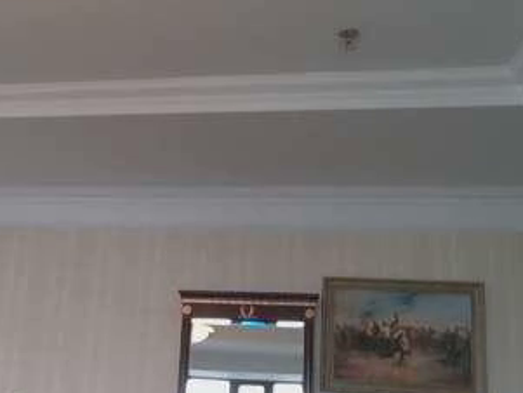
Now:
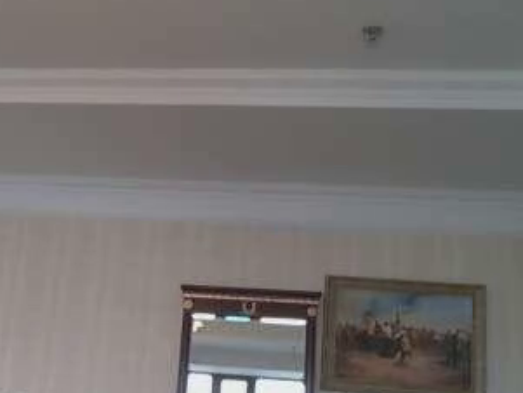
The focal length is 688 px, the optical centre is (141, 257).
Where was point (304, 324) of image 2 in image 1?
[302, 326]
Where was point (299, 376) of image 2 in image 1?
[300, 378]
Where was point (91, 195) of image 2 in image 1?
[90, 205]
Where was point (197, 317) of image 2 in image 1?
[198, 322]
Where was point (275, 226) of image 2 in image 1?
[272, 230]
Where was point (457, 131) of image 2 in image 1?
[444, 129]
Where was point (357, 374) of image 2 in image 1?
[356, 375]
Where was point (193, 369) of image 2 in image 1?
[194, 374]
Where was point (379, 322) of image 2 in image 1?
[377, 322]
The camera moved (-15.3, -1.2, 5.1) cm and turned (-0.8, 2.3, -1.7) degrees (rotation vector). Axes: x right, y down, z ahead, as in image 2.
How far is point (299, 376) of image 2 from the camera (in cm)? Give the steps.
Match in image 1: (300, 378)
Lens distortion: small
With the camera's turn undone = (300, 378) rotated by (0.8, -2.3, 1.7) degrees = (267, 371)
Disparity in x = 267 - 299 = -32 px
Pixels from centre = 267 - 141 = 126 px
Depth = (focal length * move right - pixels from centre * move ahead) / disparity = (688 * (-15.3) - 126 * 5.1) / (-32) = (-10526.4 - 642.6) / (-32) = -11169 / (-32) = 349.0 cm
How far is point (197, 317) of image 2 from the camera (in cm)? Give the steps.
Match in image 1: (198, 322)
Lens distortion: small
With the camera's turn undone = (198, 322) rotated by (0.8, -2.3, 1.7) degrees = (168, 313)
Disparity in x = 168 - 197 = -29 px
Pixels from centre = 168 - 141 = 27 px
Depth = (focal length * move right - pixels from centre * move ahead) / disparity = (688 * (-15.3) - 27 * 5.1) / (-29) = (-10526.4 - 137.7) / (-29) = -10664.1 / (-29) = 367.7 cm
